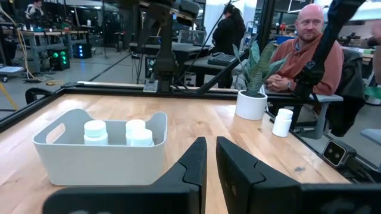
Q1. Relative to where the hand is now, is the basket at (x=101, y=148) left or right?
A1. For the basket at (x=101, y=148), it's left.

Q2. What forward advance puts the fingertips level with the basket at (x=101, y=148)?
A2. Something like 14.5 cm.

